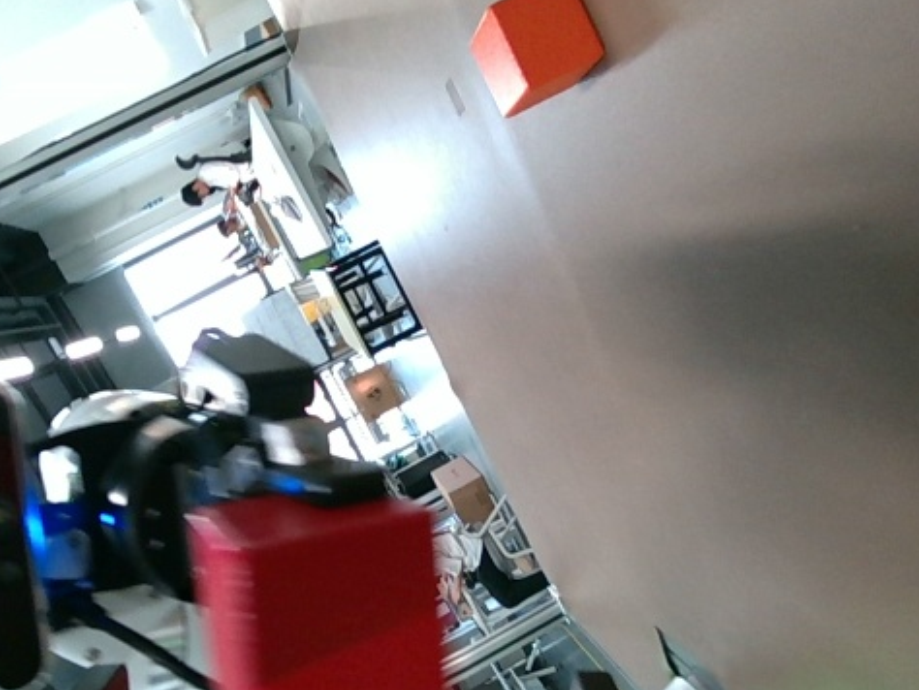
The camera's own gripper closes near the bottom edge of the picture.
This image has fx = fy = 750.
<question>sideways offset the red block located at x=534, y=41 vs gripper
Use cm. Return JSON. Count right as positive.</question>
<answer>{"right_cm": 8.1}</answer>
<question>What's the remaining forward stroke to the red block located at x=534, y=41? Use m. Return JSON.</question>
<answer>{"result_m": 0.266}</answer>
